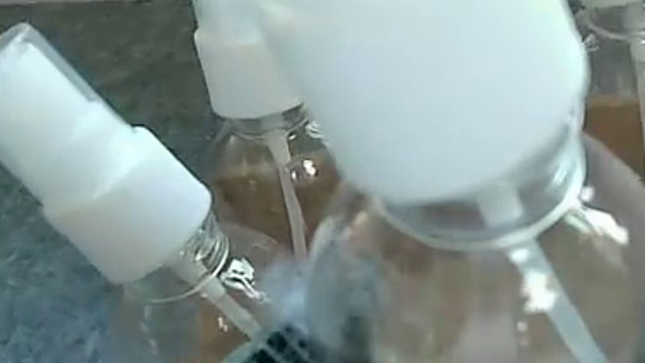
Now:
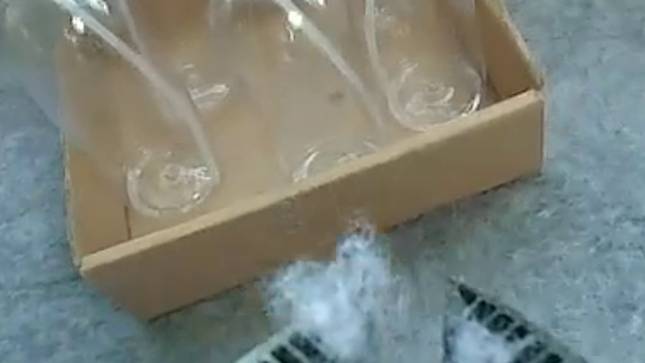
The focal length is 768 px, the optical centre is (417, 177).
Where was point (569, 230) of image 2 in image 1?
out of view
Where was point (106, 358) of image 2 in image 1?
out of view
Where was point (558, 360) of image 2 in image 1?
on the gripper
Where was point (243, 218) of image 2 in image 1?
out of view
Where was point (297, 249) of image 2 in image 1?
out of view
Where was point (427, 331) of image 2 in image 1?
out of view
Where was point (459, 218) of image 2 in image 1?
out of view
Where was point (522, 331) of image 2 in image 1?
on the gripper
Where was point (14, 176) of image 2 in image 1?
out of view
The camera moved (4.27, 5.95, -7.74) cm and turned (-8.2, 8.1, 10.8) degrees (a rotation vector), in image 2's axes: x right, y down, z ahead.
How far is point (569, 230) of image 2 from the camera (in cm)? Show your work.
Match in image 1: out of view, so can't triangulate
Estimated depth ≈ 25.8 cm
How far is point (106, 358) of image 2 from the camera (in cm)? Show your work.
Match in image 1: out of view, so can't triangulate
Estimated depth ≈ 26.0 cm
